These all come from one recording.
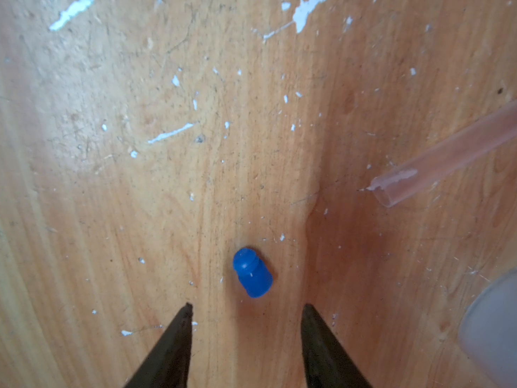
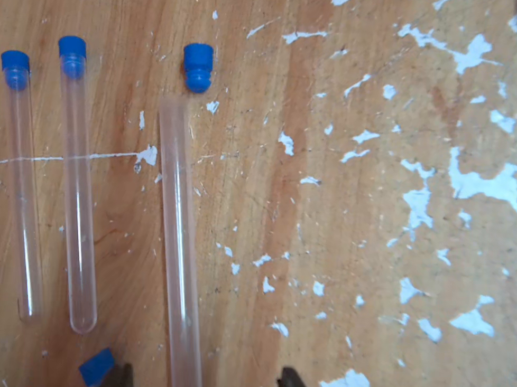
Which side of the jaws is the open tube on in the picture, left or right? left
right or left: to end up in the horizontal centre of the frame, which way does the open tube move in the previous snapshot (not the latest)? left
